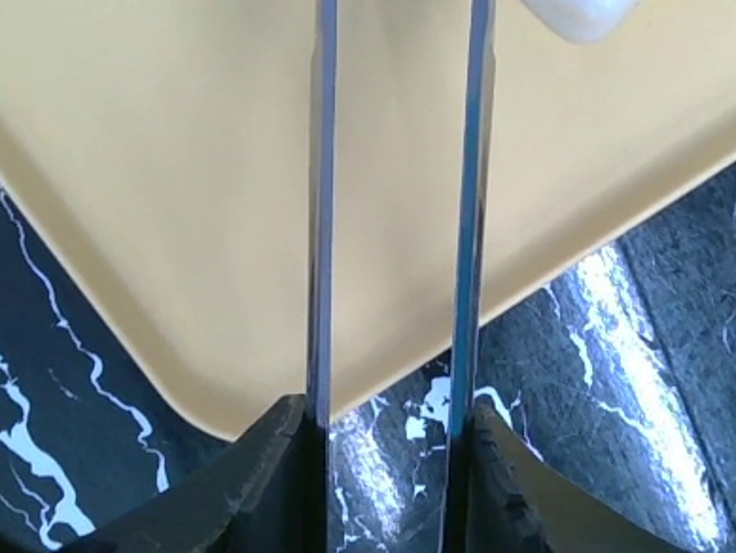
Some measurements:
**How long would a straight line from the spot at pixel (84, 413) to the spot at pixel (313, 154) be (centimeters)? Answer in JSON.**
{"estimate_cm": 11.0}

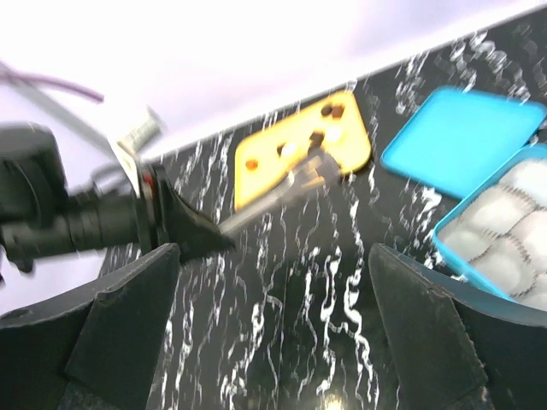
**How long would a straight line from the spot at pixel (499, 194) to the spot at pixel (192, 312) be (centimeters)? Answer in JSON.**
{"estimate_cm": 56.1}

